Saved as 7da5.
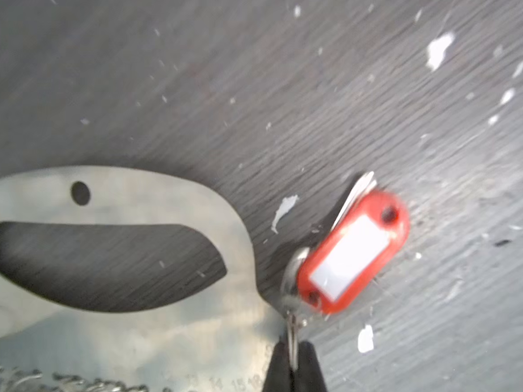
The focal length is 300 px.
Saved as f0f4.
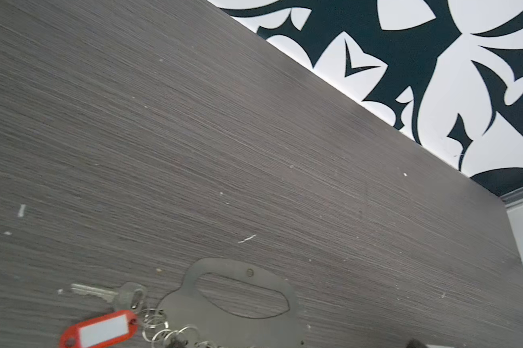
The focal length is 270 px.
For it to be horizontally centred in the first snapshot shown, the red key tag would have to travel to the left.
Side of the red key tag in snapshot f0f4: left.
